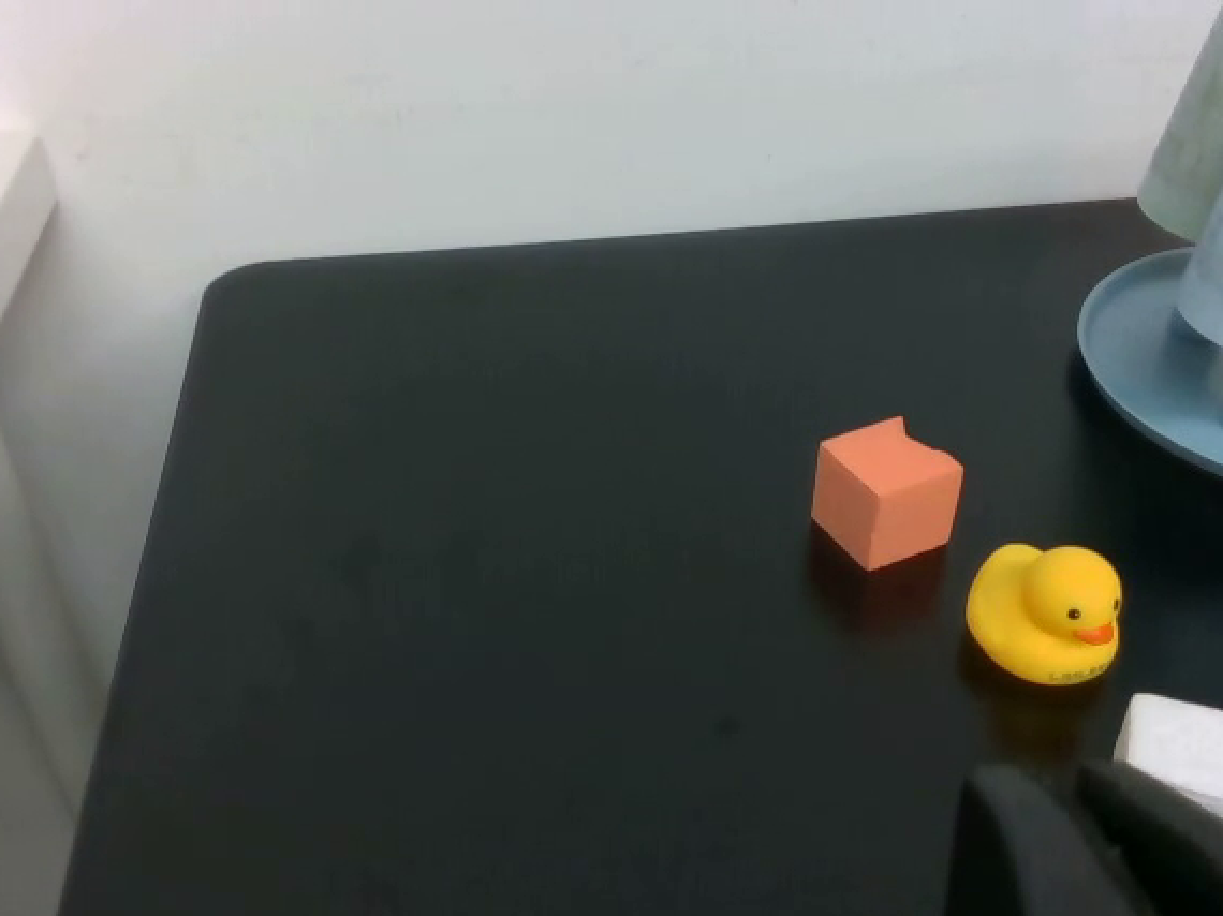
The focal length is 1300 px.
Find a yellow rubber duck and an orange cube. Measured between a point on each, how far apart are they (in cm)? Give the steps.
Yellow rubber duck: pixel (1041, 606), depth: about 45.3 cm
Orange cube: pixel (885, 498), depth: about 48.6 cm
Offset in the image plane: about 5.9 cm
Depth offset = 48.6 - 45.3 = 3.3 cm
Total distance = sqrt(offset in the image plane^2 + depth offset^2) = sqrt(5.9^2 + 3.3^2) = 6.8 cm
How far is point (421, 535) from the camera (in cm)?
52.0
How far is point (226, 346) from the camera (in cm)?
63.2
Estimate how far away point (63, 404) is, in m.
0.749
